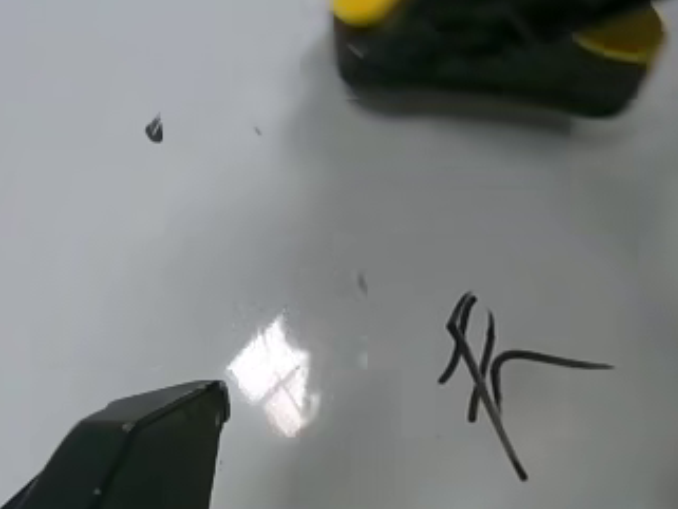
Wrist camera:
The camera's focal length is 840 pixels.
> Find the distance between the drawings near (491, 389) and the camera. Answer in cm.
17.5 centimetres.
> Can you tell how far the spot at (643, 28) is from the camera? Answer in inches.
6.7 inches.
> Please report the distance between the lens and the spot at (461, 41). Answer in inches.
6.4 inches.
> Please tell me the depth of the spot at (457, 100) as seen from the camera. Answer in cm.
20.8 centimetres.
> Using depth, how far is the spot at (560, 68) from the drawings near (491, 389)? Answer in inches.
2.7 inches.
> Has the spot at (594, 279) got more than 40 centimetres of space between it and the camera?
No.
